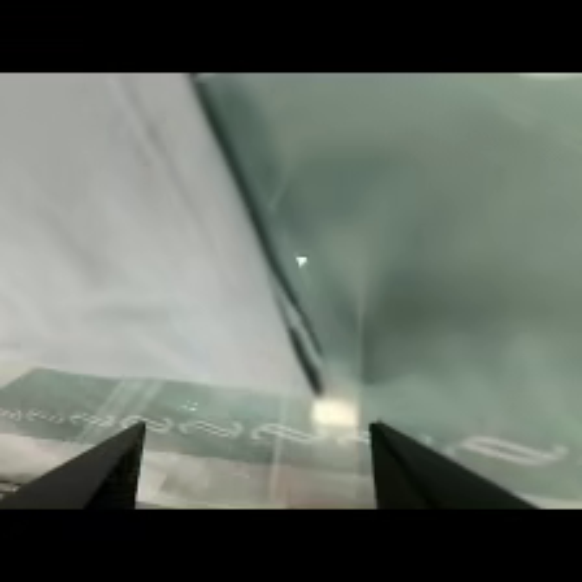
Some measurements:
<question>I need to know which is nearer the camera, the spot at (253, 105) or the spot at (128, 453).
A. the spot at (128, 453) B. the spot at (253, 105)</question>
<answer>B</answer>
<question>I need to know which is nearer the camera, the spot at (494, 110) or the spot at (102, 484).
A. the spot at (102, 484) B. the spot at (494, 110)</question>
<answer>B</answer>
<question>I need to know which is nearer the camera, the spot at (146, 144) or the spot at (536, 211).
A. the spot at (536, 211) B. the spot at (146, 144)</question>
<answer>A</answer>
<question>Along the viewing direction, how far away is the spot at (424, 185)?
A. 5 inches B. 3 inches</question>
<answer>A</answer>
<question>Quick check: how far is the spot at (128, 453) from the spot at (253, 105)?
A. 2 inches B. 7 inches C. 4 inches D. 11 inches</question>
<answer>C</answer>
